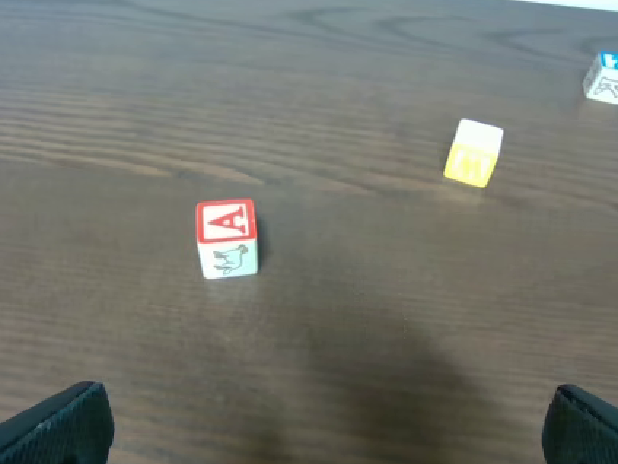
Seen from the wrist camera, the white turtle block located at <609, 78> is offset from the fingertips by 0.243 meters to the right.
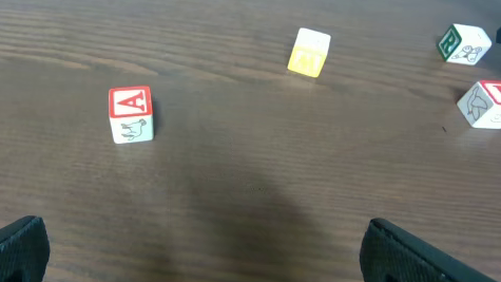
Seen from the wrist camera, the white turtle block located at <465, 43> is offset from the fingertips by 0.265 meters to the right.
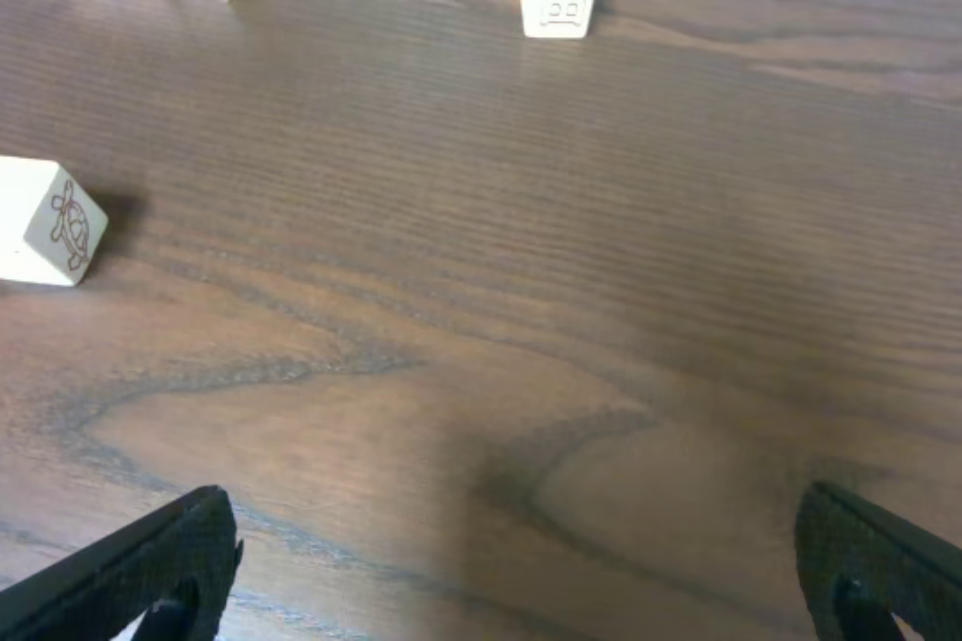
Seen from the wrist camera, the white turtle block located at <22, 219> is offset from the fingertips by 0.148 meters to the left.
